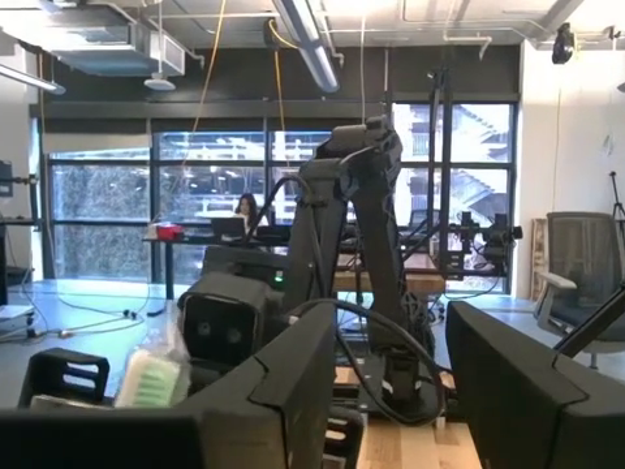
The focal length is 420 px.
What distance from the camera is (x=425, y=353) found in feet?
1.873

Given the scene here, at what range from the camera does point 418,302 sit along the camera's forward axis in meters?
0.606

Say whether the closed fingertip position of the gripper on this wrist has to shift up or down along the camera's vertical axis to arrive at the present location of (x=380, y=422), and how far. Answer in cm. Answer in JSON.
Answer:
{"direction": "down", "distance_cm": 24.1}

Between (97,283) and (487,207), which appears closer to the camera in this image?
(487,207)

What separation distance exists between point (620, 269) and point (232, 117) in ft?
12.903

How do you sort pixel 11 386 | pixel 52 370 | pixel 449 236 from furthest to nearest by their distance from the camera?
pixel 11 386 > pixel 449 236 > pixel 52 370

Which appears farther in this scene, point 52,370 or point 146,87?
point 146,87

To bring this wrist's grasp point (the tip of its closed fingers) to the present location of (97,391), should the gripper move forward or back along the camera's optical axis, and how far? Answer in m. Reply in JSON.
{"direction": "forward", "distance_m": 0.139}

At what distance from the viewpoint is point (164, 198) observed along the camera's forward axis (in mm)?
4960

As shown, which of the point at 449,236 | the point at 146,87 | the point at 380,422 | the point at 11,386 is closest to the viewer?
the point at 380,422

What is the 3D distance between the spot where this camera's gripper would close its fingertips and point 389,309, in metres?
0.470

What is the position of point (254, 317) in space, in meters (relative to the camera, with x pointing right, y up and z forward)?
(-0.033, -0.048, 0.248)

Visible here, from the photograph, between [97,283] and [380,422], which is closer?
[380,422]

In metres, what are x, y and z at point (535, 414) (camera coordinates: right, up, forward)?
(0.034, -0.028, 0.061)

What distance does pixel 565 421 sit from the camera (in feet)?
0.176

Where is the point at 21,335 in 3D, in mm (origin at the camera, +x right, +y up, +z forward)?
(-2442, -854, 3797)

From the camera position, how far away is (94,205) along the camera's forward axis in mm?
5113

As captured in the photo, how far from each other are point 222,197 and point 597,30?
4.177 m

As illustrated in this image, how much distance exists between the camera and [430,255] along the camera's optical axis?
233.6cm

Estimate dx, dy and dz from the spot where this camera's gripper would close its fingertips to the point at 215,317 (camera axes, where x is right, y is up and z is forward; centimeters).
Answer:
(-7.7, -2.8, 14.2)

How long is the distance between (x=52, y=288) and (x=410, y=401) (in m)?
5.520

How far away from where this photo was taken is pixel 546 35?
3842mm

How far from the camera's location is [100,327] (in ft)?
12.927

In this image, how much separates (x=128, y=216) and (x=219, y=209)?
3.536 ft

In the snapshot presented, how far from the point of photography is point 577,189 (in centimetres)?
388.2

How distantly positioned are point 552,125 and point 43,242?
5.748 m

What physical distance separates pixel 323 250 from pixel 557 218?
2811mm
